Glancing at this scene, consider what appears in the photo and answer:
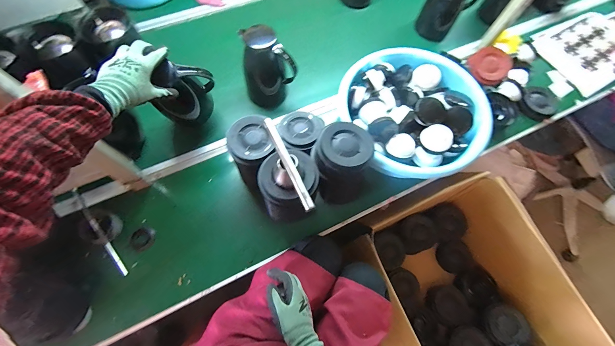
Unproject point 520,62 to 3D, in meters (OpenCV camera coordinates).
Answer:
(0.735, -0.381, 0.932)

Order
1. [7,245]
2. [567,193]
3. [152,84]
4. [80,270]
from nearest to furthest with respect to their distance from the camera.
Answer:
[7,245], [152,84], [80,270], [567,193]

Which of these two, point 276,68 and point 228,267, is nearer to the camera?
point 228,267

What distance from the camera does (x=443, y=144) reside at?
26.51 inches

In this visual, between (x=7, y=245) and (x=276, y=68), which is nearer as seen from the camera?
(x=7, y=245)

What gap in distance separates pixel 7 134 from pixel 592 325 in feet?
4.742

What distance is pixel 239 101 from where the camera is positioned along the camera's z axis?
35.14 inches

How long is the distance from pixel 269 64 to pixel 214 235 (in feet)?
1.640

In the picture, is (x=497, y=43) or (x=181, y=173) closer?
(x=181, y=173)

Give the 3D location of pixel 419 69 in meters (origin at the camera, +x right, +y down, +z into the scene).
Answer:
(0.328, -0.303, 0.792)

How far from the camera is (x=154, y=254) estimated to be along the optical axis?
0.660 m

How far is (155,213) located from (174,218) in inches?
1.88

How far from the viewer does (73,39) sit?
651mm

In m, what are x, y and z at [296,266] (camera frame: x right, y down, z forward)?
(-0.026, 0.213, 0.618)

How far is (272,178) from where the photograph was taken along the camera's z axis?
572mm

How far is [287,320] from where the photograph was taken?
471mm

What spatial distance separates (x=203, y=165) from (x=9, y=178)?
1.568 feet

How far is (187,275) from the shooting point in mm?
652

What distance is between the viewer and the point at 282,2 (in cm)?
102.4

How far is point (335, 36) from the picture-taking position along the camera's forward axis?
39.83 inches

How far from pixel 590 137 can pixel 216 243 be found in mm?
1554

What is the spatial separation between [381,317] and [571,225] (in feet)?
5.688

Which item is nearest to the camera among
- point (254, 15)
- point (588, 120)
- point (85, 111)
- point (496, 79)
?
point (85, 111)
